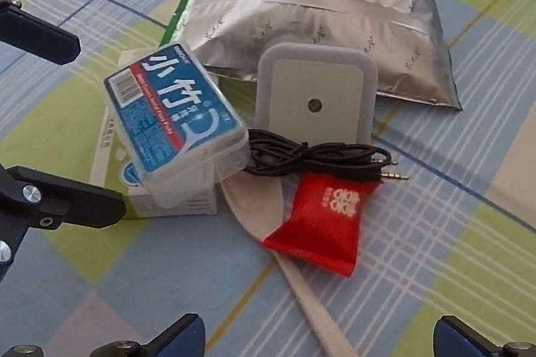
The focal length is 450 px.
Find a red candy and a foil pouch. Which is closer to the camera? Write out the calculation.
Red candy: at (321, 231), depth ~ 21.3 cm
Foil pouch: at (237, 6), depth ~ 23.8 cm
Comparison: 21.3 < 23.8
Answer: red candy
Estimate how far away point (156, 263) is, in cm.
22.2
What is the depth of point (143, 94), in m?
0.205
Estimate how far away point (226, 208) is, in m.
0.237
